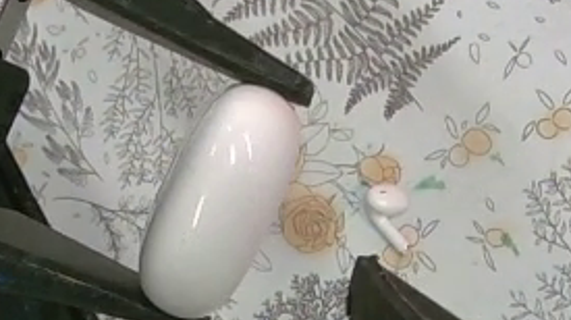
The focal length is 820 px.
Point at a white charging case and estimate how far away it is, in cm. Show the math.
Pixel: (227, 183)
Edge pixels: (161, 308), (276, 94)
Apparent span = √((276 - 161)² + (308 - 94)²) = 243 px
Physical span ≈ 5.2 cm
Depth = focal length · physical span / apparent span = 820 · 5.2 / 243 = 17.5 cm
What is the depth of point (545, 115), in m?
0.350
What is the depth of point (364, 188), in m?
0.374
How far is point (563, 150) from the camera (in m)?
0.345
